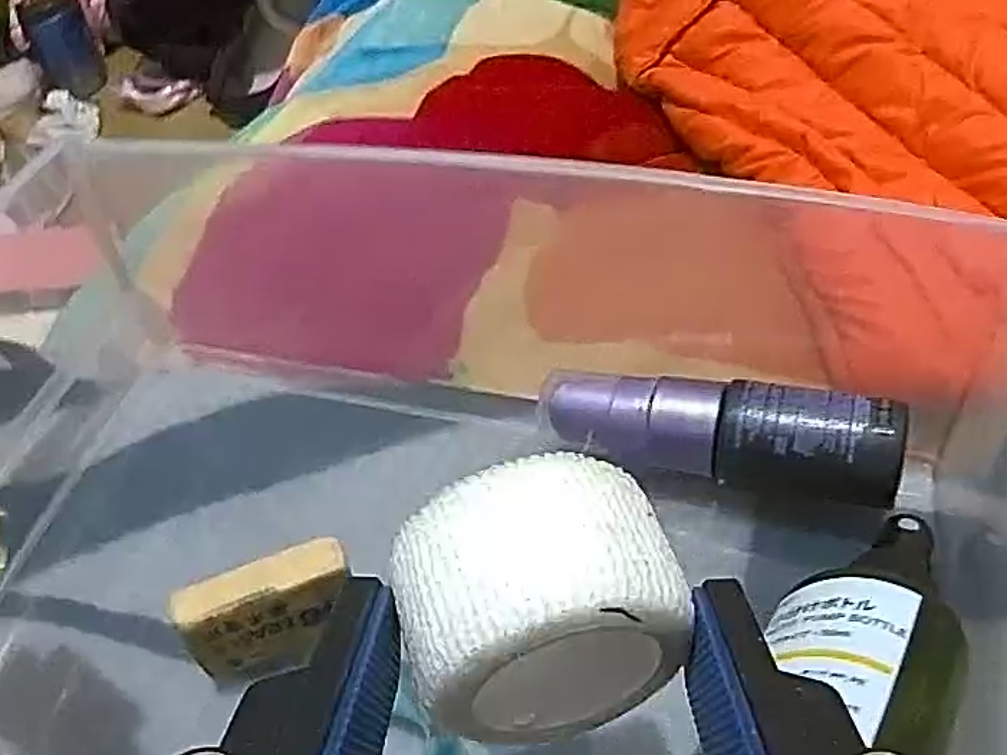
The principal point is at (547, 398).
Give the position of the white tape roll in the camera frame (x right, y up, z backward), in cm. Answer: [0.1, -2.3, -10.3]
